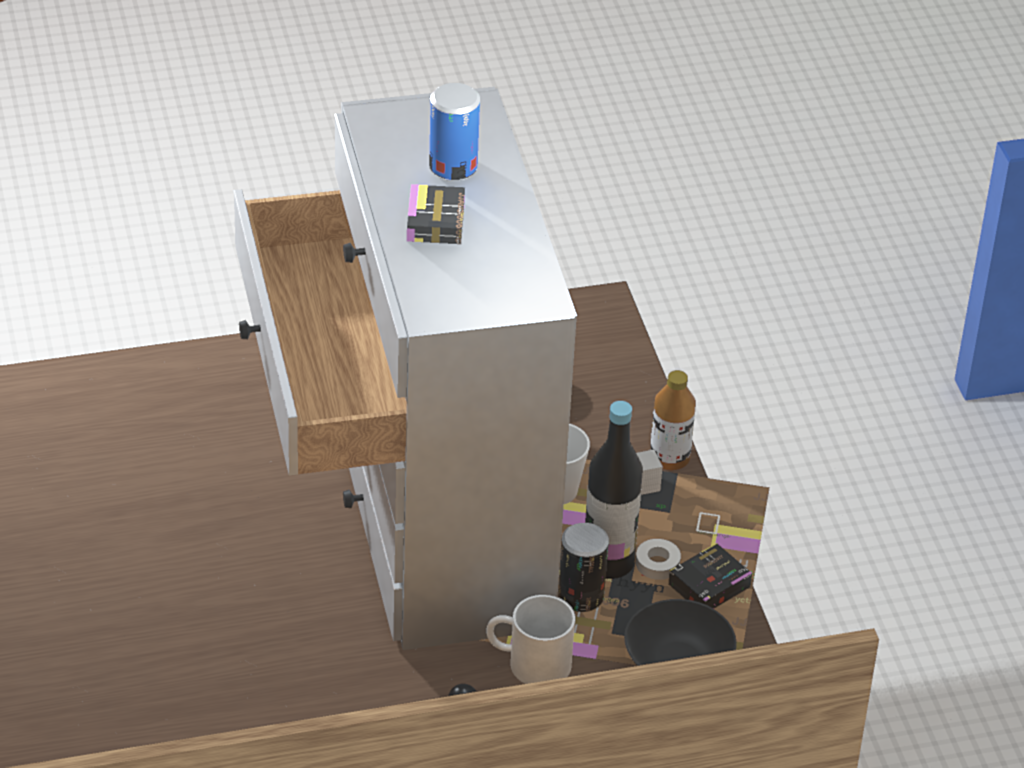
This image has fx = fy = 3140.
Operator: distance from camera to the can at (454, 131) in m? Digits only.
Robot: 4.18
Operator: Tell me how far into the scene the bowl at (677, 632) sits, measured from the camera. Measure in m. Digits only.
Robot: 4.44
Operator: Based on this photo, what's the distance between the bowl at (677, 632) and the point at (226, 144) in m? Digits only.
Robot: 2.12
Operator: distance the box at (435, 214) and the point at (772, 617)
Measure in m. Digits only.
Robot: 1.44
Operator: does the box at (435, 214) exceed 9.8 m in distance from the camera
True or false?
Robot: false
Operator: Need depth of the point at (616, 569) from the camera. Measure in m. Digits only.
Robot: 4.51
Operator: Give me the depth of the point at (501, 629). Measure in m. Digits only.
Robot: 4.42
